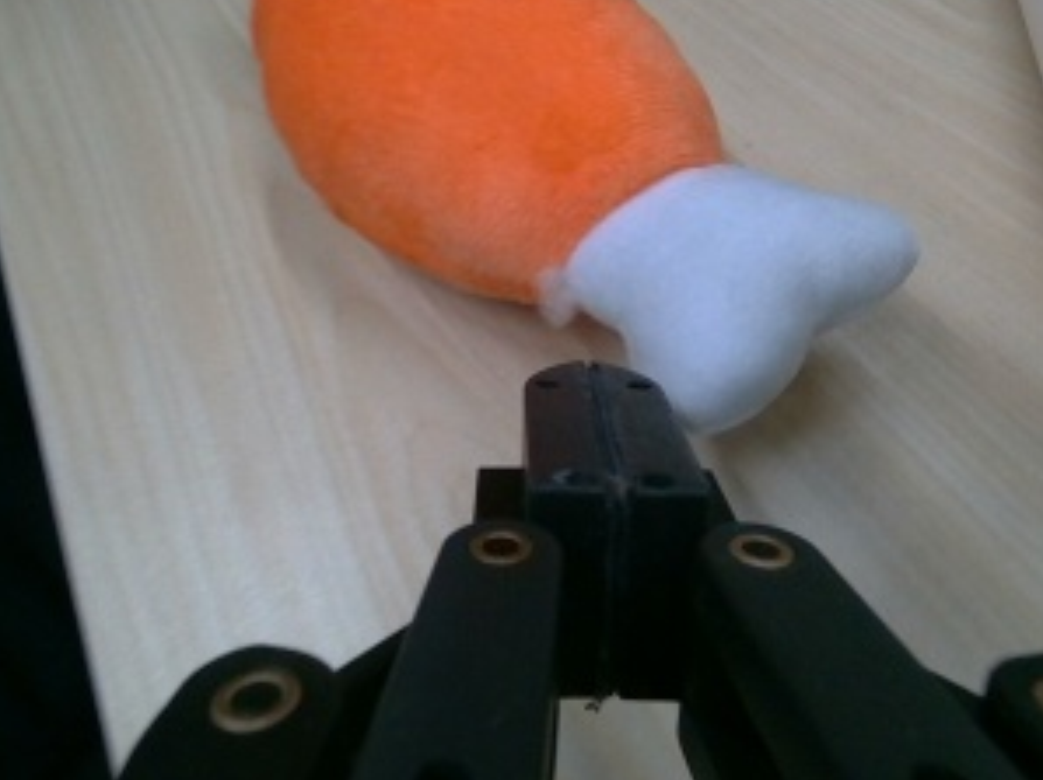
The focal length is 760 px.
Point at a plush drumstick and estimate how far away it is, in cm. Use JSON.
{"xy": [488, 96], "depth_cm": 12.6}
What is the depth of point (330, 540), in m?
0.136
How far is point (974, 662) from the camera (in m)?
0.111
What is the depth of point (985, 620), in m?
0.113
